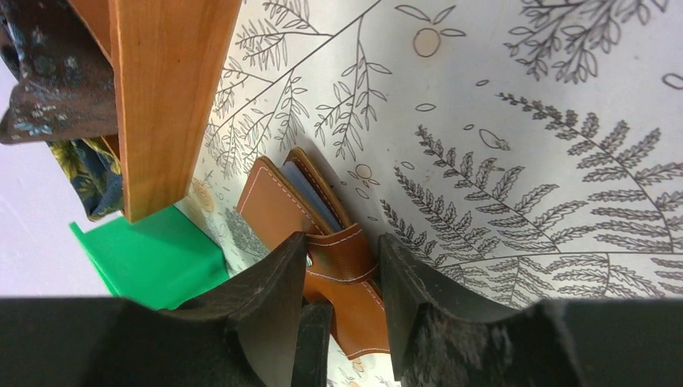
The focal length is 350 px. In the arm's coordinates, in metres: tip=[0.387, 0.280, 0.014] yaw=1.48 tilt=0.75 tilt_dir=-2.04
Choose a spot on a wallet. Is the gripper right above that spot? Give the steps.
Wallet: at (287, 203)
Spot straight below the gripper: (342, 240)
Gap right in the image ≈ -0.026 m
Gap up in the image ≈ 0.011 m
Image right, in the arm's axes = (cos(yaw), sin(yaw)) = (cos(1.48), sin(1.48)) = (0.091, 0.996)
Image up, in the arm's axes = (-sin(yaw), cos(yaw)) = (-0.996, 0.091)
Move = gap right × image right + gap up × image up = -0.026 × (0.091, 0.996) + 0.011 × (-0.996, 0.091) = (-0.013, -0.025) m
New position = tip + move = (0.387, 0.280) + (-0.013, -0.025) = (0.374, 0.255) m
Distance to move = √((-0.013)² + (-0.025)²) = 0.028 m
Lined up (within 0.02 m)? 0.028 ≥ 0.02, so no
